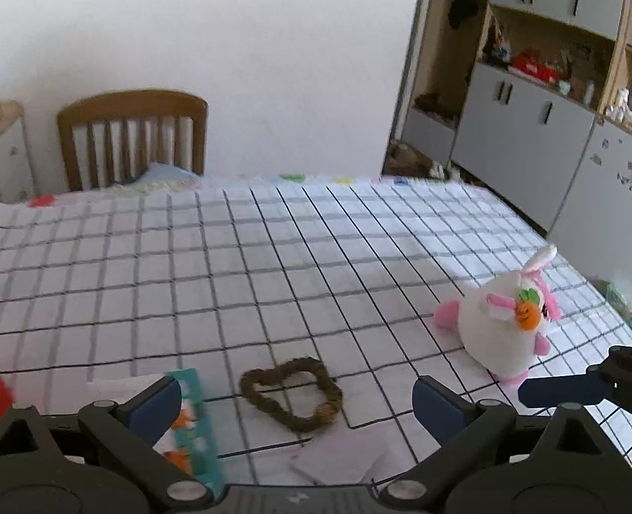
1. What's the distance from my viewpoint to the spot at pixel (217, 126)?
Around 112.4 centimeters.
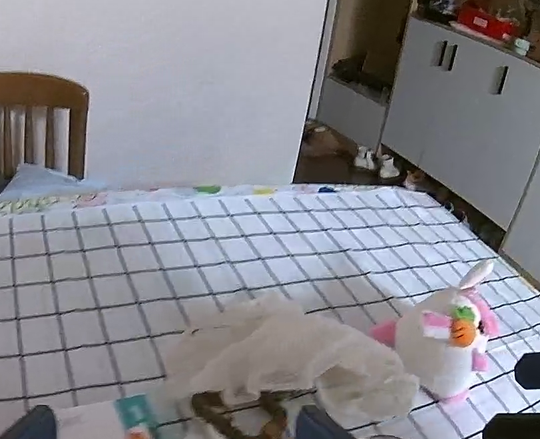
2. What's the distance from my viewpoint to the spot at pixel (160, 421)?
Around 34.3 centimeters.
